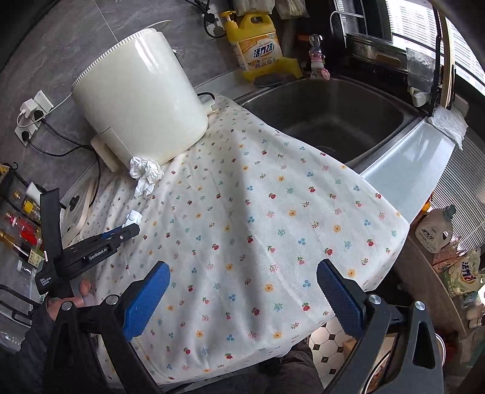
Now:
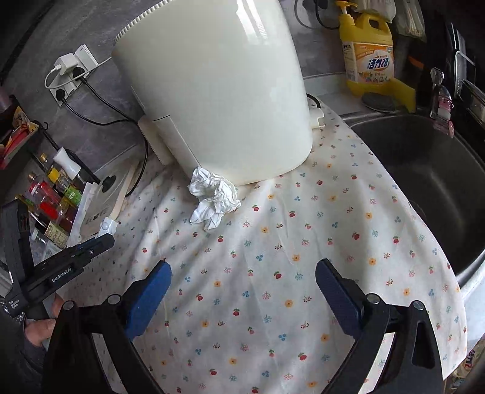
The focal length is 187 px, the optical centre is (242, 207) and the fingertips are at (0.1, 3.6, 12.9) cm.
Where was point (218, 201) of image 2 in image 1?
[148, 174]
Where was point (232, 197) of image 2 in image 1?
[157, 170]
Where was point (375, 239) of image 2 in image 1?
[247, 157]
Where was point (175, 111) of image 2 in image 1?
[114, 123]
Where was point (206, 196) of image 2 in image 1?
[142, 175]
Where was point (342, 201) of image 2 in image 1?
[225, 147]
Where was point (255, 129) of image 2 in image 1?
[161, 122]
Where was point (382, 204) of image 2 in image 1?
[251, 137]
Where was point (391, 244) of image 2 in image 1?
[260, 155]
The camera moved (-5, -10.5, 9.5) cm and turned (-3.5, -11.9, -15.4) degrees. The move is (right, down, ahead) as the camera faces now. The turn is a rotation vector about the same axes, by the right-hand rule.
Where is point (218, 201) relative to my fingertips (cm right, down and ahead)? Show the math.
In image 1: (148, 174)
Lens distortion: too large to triangulate
Estimated depth ≈ 23.0 cm
Right of the camera = (x - centre x) * depth / focal length = (218 - 242) * 23.0 / 187 = -3.0 cm
Down from the camera = (y - centre y) * depth / focal length = (201 - 207) * 23.0 / 187 = -0.7 cm
Offset = (right, down, depth) - fingertips = (-3.0, -0.7, 23.0) - (0.1, 3.6, 12.9) = (-3.1, -4.3, 10.1) cm
Between the fingers? no
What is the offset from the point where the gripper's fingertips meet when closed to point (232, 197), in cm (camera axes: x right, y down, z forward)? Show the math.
In image 1: (157, 170)
Lens distortion: too large to triangulate
Estimated depth ≈ 23.4 cm
Right of the camera = (x - centre x) * depth / focal length = (232 - 242) * 23.4 / 187 = -1.3 cm
Down from the camera = (y - centre y) * depth / focal length = (197 - 207) * 23.4 / 187 = -1.3 cm
Offset = (right, down, depth) - fingertips = (-1.3, -1.3, 23.4) - (0.1, 3.6, 12.9) = (-1.4, -4.9, 10.5) cm
Between the fingers? no
